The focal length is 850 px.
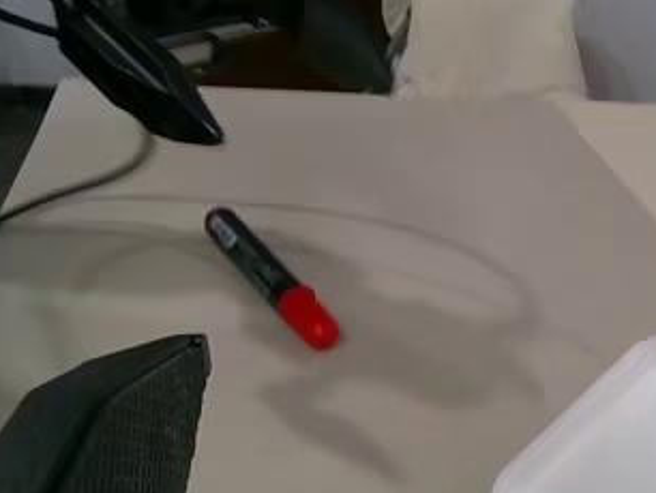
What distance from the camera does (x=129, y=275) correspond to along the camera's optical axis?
17.15 inches

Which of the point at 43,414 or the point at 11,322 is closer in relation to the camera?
the point at 43,414

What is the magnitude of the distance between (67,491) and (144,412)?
0.056 ft

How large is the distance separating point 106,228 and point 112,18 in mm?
197

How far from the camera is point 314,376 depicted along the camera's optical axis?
375 mm

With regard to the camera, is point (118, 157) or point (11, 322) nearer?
point (11, 322)

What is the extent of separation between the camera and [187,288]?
1.410 feet

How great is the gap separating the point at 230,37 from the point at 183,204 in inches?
7.91

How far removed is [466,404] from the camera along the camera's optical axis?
0.365 m

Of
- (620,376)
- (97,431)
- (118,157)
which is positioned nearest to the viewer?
(97,431)

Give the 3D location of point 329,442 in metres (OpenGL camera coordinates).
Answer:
(0.001, -0.079, -0.339)

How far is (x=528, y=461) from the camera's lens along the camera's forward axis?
246mm

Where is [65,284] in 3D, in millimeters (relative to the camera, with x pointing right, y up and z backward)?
(-125, -19, -423)

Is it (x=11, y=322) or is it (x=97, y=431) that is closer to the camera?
(x=97, y=431)

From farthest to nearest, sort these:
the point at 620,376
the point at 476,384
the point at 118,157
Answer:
1. the point at 118,157
2. the point at 476,384
3. the point at 620,376

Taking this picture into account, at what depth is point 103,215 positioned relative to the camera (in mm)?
484

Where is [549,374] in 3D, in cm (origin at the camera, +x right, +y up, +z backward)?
(10.5, -6.0, -38.8)

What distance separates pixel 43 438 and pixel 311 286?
0.370m

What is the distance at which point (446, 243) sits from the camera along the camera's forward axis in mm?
493

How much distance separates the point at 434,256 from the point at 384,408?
0.139m

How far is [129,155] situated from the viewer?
54.4cm

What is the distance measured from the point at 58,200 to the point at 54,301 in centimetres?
9.9

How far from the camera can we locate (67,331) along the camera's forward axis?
0.388m
